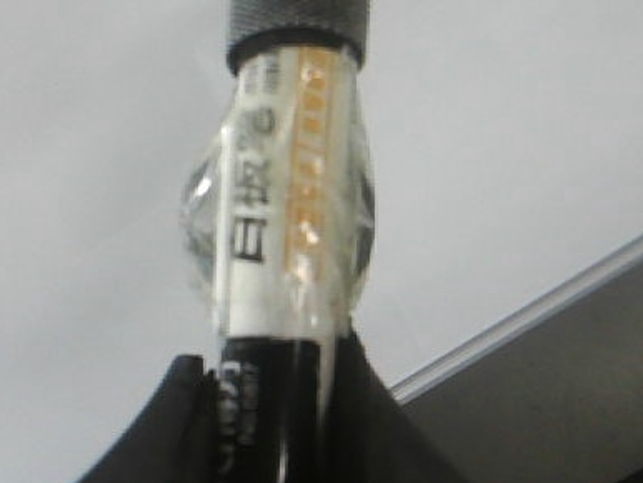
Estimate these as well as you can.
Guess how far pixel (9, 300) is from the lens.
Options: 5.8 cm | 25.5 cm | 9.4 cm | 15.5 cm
25.5 cm
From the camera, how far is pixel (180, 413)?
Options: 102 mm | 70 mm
102 mm
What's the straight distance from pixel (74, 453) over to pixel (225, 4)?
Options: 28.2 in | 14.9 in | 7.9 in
7.9 in
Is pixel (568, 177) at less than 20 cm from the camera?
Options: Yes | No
No
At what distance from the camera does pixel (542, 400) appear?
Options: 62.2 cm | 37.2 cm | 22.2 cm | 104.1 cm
104.1 cm
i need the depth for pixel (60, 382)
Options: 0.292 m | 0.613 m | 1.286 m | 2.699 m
0.292 m
